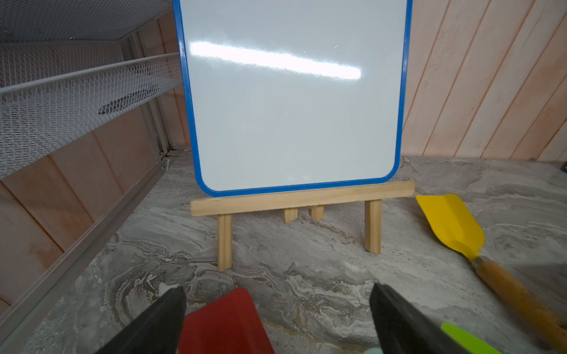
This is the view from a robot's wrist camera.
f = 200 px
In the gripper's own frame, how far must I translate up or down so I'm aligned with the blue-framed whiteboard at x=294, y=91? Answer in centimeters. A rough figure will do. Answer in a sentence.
For the arm to point straight at the blue-framed whiteboard at x=294, y=91, its up/down shift in the gripper's frame is 8 cm up.
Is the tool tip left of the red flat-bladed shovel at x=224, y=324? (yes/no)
no
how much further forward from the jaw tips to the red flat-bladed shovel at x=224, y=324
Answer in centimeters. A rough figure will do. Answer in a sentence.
In the gripper's forward direction, the gap from the tips to the red flat-bladed shovel at x=224, y=324 measures 4 cm.
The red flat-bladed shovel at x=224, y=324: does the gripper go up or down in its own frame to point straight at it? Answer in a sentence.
In the end effector's frame, the vertical direction toward the red flat-bladed shovel at x=224, y=324 is down.
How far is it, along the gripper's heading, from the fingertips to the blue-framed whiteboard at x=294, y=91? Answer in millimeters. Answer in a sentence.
Projected onto the approach axis, the distance from the fingertips to the blue-framed whiteboard at x=294, y=91 comes to 119 mm.
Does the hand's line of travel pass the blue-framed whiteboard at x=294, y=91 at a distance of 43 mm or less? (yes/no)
no
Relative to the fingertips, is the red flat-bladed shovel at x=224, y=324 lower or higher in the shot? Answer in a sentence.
The red flat-bladed shovel at x=224, y=324 is lower in the shot.
